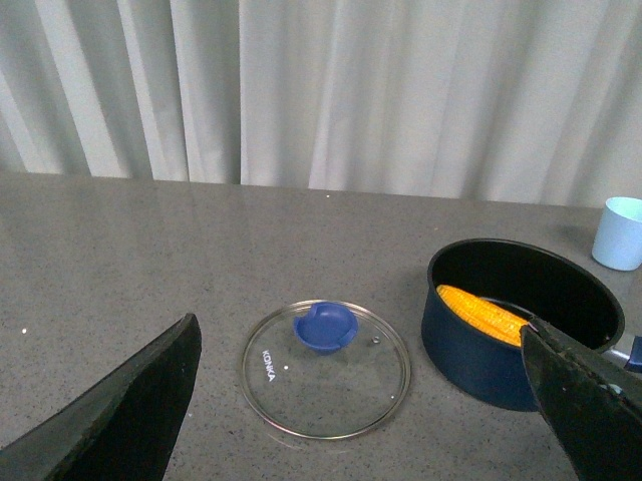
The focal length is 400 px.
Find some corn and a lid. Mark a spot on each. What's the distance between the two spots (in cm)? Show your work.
Corn: at (479, 313), depth: about 37.2 cm
Lid: at (319, 385), depth: about 37.7 cm
Offset across the image: about 16.5 cm
Depth offset = 37.7 - 37.2 = 0.5 cm
Distance = sqrt(offset across the image^2 + depth offset^2) = sqrt(16.5^2 + 0.5^2) = 16.5 cm
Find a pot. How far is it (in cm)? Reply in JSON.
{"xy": [525, 278], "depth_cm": 44.7}
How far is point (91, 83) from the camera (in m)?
0.67
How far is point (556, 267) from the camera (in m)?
0.42
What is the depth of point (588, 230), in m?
0.64
